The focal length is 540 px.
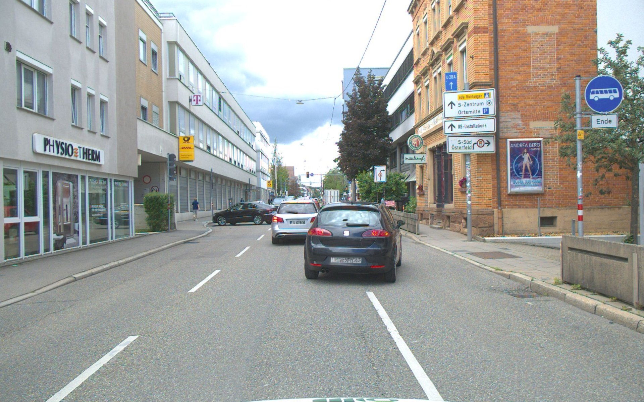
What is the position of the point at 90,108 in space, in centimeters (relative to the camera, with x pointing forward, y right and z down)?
(1939, -847, -305)

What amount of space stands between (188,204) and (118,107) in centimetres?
2300

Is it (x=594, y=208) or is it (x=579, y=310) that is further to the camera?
(x=594, y=208)

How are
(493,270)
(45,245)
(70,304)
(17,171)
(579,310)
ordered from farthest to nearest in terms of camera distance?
(45,245) > (17,171) > (493,270) > (70,304) > (579,310)

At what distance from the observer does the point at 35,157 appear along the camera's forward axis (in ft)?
49.1

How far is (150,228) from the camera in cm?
2863

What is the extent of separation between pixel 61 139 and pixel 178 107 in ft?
73.6

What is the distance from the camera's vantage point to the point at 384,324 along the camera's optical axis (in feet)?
22.0

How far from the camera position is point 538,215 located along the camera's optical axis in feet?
63.5

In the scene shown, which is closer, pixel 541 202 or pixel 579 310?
pixel 579 310

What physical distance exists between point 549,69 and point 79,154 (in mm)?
16479

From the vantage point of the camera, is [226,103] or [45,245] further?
[226,103]

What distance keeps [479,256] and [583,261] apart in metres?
5.70

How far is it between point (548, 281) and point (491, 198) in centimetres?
1024

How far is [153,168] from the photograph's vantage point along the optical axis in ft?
122

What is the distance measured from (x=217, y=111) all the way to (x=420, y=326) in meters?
50.6

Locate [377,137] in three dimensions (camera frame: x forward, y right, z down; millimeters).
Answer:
(47267, 4394, -5048)

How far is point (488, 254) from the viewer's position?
1474 centimetres

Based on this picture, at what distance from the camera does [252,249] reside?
17179 mm

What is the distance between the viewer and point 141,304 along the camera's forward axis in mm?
8437

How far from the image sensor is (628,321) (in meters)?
6.85

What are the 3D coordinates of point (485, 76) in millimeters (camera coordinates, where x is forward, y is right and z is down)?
(19055, 5550, -4081)

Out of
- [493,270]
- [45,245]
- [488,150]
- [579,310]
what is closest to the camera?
[579,310]
